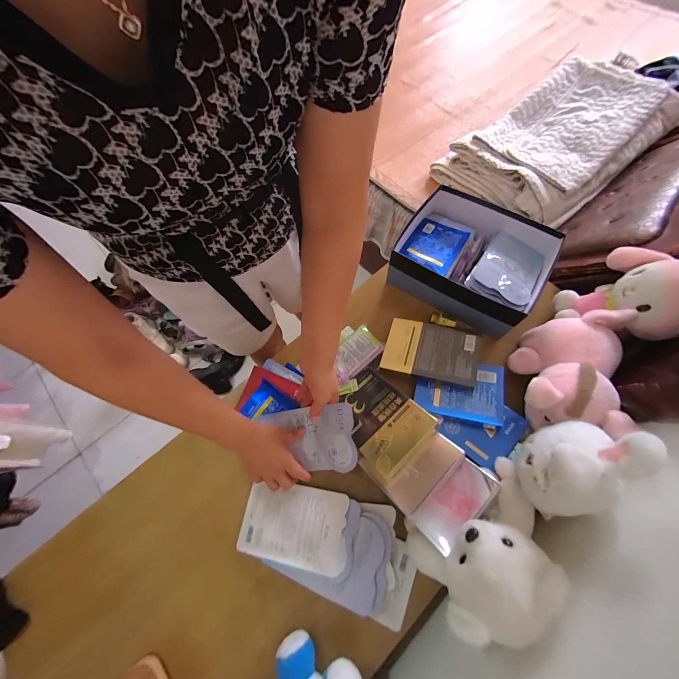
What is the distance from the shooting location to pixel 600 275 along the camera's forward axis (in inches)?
23.26

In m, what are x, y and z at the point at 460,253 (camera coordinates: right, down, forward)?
(0.280, -0.199, 0.657)

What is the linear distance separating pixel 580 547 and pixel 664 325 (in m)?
0.36

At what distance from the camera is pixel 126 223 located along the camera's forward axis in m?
0.23

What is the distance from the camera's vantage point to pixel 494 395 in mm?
518

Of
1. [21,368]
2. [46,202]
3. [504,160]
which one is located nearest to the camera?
[46,202]

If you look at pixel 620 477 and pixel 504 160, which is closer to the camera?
pixel 620 477

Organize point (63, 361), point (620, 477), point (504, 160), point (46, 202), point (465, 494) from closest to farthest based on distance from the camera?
point (46, 202)
point (63, 361)
point (620, 477)
point (465, 494)
point (504, 160)

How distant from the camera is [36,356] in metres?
0.26

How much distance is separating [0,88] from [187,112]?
3.41 inches

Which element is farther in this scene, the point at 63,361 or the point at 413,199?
the point at 413,199

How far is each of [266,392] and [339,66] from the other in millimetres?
500

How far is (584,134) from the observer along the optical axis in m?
0.82

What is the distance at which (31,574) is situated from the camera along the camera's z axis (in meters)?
0.49

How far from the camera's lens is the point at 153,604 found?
1.580ft

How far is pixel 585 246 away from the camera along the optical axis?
65.2 centimetres

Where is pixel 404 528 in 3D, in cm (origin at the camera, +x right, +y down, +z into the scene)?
(10.9, 31.6, 47.6)

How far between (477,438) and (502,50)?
1.87m

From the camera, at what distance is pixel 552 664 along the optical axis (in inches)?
11.25

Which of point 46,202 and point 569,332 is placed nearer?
point 46,202

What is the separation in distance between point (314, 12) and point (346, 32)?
0.02 m

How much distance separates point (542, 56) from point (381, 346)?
1.67 metres

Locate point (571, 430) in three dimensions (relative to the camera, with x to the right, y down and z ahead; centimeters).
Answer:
(30.5, 12.0, 37.6)
